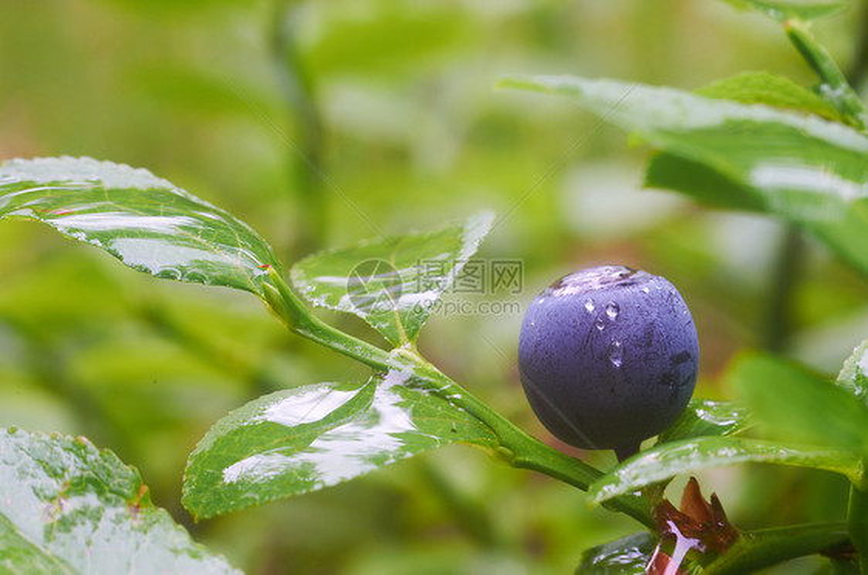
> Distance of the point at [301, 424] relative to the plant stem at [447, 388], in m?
0.007 meters
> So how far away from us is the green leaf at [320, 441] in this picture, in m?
0.056 meters
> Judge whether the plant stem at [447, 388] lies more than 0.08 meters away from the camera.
nope
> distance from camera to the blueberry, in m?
0.059 meters
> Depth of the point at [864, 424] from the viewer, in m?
0.050 meters
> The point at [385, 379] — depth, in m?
0.059 meters
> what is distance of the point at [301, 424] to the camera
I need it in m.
0.057 meters
